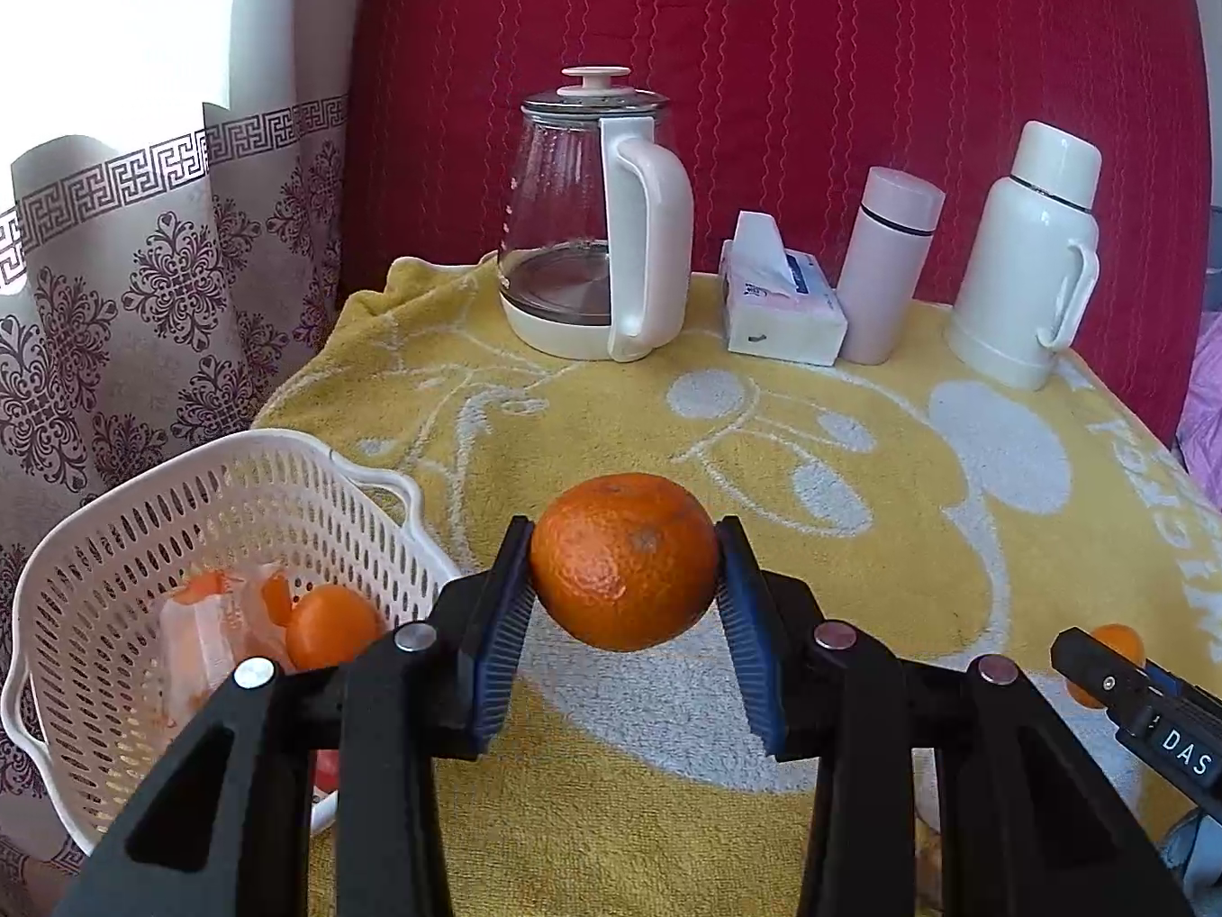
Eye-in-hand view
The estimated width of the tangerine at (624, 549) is 3.7 centimeters.
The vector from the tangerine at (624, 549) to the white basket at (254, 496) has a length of 19.7 centimeters.
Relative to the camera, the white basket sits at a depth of 20.7 centimeters.
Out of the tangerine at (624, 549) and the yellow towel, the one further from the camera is the yellow towel.
